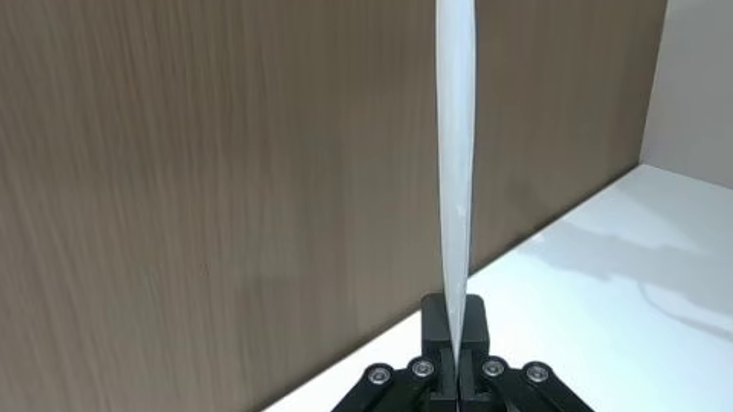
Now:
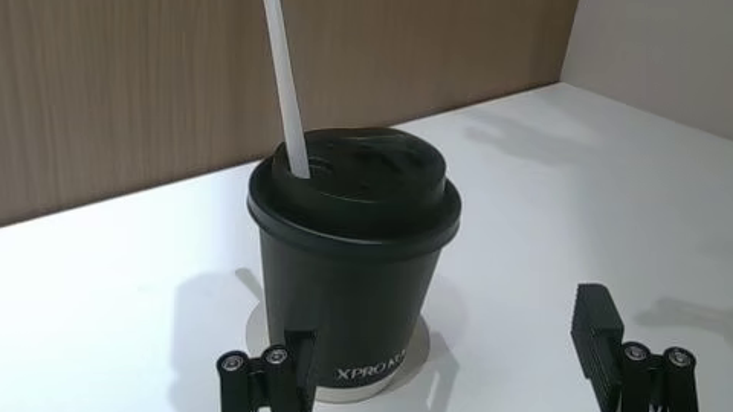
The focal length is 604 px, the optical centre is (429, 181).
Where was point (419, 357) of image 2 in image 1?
out of view
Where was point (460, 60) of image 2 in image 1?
[538, 178]
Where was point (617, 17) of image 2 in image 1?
[697, 92]
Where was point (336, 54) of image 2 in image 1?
[413, 220]
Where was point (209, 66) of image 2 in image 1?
[279, 283]
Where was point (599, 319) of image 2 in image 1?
on the gripper
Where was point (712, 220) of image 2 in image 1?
out of view
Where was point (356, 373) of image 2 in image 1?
out of view
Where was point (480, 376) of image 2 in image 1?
out of view
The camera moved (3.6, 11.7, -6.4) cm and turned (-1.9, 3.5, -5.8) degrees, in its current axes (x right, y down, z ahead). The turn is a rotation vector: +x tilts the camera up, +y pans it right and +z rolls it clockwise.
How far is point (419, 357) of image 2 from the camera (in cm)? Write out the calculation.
Match in image 1: out of view, so can't triangulate
Depth: about 28.9 cm
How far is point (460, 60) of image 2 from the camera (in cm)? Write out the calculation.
Match in image 1: (538, 178)
Lens distortion: small
With the camera's turn undone = (538, 178) rotated by (1.9, -3.5, 5.8) degrees = (501, 167)
Parallax in y = 167 - 60 = 107 px
Pixels from centre = 167 - 181 = -14 px
Depth = (focal length * move down - pixels from centre * move ahead) / parallax = (604 * 11.7 - (-14) * (-6.4)) / 107 = (7066.8 - 89.6) / 107 = 6977.2 / 107 = 65.2 cm
